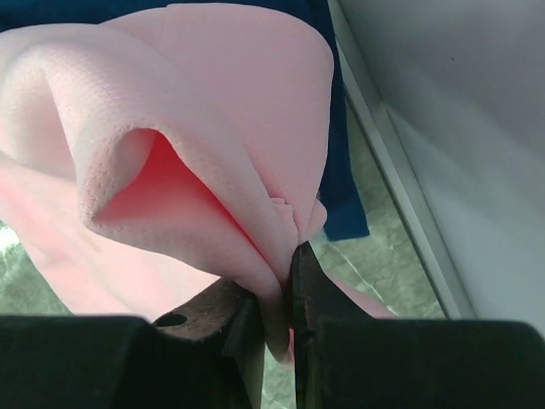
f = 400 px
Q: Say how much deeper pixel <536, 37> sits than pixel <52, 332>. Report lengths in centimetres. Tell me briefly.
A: The additional distance from the camera to pixel <536, 37>, beyond pixel <52, 332>, is 8.7 cm.
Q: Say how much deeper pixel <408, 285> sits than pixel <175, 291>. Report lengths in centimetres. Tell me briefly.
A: The additional distance from the camera to pixel <408, 285>, beyond pixel <175, 291>, is 12.2 cm.
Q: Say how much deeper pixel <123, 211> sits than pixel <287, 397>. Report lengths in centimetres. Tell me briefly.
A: The additional distance from the camera to pixel <123, 211>, beyond pixel <287, 397>, is 4.9 cm.
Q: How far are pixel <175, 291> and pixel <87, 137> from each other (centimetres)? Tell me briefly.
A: The estimated distance from pixel <87, 137> to pixel <175, 291> is 11.8 cm.
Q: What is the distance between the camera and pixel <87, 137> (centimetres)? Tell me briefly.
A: From the viewpoint of this photo, pixel <87, 137> is 10.2 cm away.
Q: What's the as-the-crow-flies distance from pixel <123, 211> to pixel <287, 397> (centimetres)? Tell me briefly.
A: Going straight from pixel <123, 211> to pixel <287, 397> covers 6.9 cm.
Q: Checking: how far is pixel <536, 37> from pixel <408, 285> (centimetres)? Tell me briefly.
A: Pixel <536, 37> and pixel <408, 285> sit about 23.9 cm from each other.
